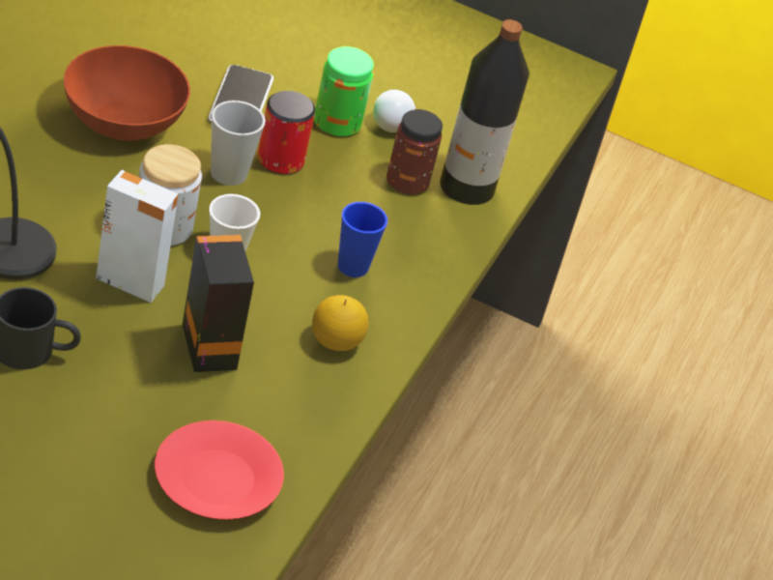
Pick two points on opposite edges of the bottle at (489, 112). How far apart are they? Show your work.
Physical span ≈ 8.5 cm
Endpoints: (460, 104), (515, 119)
Span in the image = √((515 - 460)² + (119 - 104)²) = 57 px
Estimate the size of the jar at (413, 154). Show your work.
Physical span ≈ 13.0 cm
Endpoints: (404, 192), (425, 110)
Span in the image = √((425 - 404)² + (192 - 110)²) = 85 px
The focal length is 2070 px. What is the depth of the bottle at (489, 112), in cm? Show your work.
Depth = focal length × physical span / span in the image = 2070 × 8.5 / 57 = 308.7 cm
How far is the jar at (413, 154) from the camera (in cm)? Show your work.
Depth = focal length × physical span / span in the image = 2070 × 13.0 / 85 = 316.6 cm
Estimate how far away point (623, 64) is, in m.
3.50
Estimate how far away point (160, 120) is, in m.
3.09
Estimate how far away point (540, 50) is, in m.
3.52
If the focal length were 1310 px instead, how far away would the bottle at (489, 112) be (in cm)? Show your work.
Depth = focal length × physical span / span in the image = 1310 × 8.5 / 57 = 195.4 cm
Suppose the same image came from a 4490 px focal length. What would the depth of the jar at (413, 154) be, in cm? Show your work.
Depth = focal length × physical span / span in the image = 4490 × 13.0 / 85 = 686.7 cm
